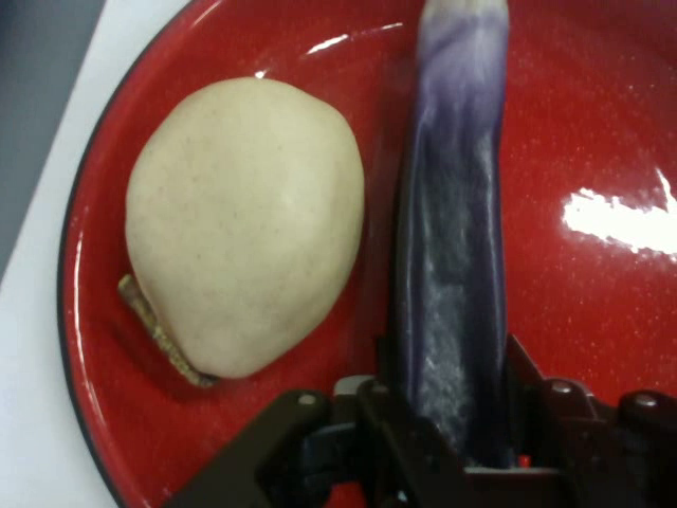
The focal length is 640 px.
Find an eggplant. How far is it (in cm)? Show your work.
Position in the image: (450, 293)
Endpoints: (397, 233), (501, 233)
Span in the image = 501 - 397 = 104 px
Real span ≈ 2.9 cm
Distance from the camera = focal length * real span / span in the image = 640 * 2.9 / 104 = 17.8 cm
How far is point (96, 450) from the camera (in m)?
0.195
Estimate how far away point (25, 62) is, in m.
0.263
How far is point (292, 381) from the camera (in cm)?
22.5
